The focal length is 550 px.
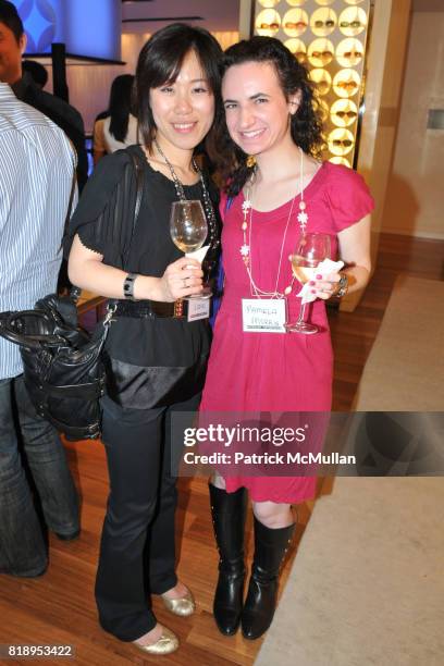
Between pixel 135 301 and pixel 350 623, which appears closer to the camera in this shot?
pixel 135 301

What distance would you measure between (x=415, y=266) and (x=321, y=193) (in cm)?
572

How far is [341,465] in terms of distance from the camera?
2.83 metres

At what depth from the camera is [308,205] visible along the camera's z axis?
1.54 m

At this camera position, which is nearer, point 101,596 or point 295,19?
point 101,596

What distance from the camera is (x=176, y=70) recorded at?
54.2 inches

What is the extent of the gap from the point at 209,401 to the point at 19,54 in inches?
70.5

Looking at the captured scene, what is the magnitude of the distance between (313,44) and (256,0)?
0.62m

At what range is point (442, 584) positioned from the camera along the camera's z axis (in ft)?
6.86

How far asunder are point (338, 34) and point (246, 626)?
4.41m

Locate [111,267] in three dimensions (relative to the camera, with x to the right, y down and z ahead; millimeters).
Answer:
(-276, -165, 1373)

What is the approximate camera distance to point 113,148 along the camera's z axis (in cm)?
445

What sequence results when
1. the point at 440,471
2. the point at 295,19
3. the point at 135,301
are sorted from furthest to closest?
the point at 295,19 → the point at 440,471 → the point at 135,301

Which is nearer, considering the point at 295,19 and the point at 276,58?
the point at 276,58

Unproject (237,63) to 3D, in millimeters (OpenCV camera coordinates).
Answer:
(43, -732, 1492)

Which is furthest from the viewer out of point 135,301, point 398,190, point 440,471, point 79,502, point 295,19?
point 398,190

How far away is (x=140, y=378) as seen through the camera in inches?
56.8

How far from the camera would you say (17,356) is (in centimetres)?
172

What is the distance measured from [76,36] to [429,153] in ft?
18.4

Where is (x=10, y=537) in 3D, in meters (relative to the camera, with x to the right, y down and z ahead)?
(-0.74, 0.72, 1.93)

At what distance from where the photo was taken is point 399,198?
8.47 meters

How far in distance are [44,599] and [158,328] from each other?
117 centimetres

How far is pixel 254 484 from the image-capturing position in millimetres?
1670
